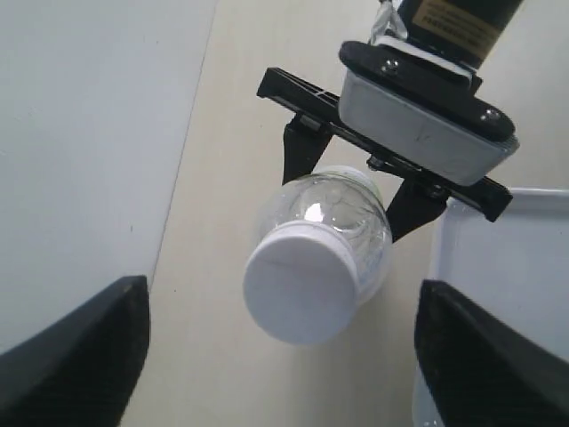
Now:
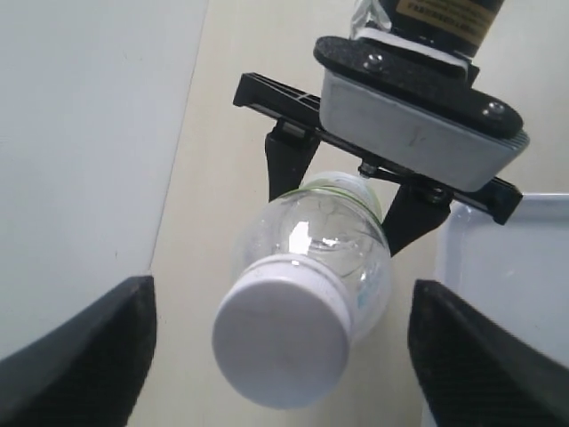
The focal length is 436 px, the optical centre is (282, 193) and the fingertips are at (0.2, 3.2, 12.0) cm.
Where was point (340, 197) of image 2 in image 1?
[351, 182]
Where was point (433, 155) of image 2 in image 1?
[436, 152]
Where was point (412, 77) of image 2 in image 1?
[423, 83]
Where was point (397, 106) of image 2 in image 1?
[408, 106]
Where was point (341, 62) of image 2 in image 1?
[363, 65]
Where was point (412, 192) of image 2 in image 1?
[414, 187]
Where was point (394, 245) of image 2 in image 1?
[395, 232]
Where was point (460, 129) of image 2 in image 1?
[460, 130]
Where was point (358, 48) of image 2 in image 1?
[378, 53]
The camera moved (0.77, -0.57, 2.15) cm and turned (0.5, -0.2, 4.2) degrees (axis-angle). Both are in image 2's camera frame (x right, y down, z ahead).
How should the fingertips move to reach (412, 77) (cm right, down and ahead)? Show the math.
Match in image 1: (423, 83)
Lens distortion: small
Corrected for the turn = (423, 83) rotated by (-0.5, 0.2, -4.2) degrees = (416, 77)
Parallax in x = 416 − 412 = 4 px, too small to triangulate
Estimated depth ≈ 13.1 cm
Right of the camera = (x − centre x) × depth / focal length = (412 − 282) × 13.1 / 436 = 3.9 cm
Down from the camera = (y − centre y) × depth / focal length = (77 − 193) × 13.1 / 436 = -3.5 cm
Offset = (right, down, depth) − fingertips = (3.9, -3.5, 13.1) − (0.2, 3.2, 12.0) = (3.7, -6.7, 1.1) cm
If I closed now, would that point be between the fingertips? no
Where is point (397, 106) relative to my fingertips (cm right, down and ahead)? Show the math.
Match in image 1: (408, 106)
Lens distortion: small
Corrected for the turn = (408, 106) rotated by (-0.5, 0.2, -4.2) degrees = (403, 101)
Parallax in x = 403 − 397 = 6 px, too small to triangulate
Estimated depth ≈ 12.9 cm
Right of the camera = (x − centre x) × depth / focal length = (397 − 282) × 12.9 / 436 = 3.4 cm
Down from the camera = (y − centre y) × depth / focal length = (106 − 193) × 12.9 / 436 = -2.6 cm
Offset = (right, down, depth) − fingertips = (3.4, -2.6, 12.9) − (0.2, 3.2, 12.0) = (3.2, -5.8, 0.9) cm
If I closed now, would that point be between the fingertips? no
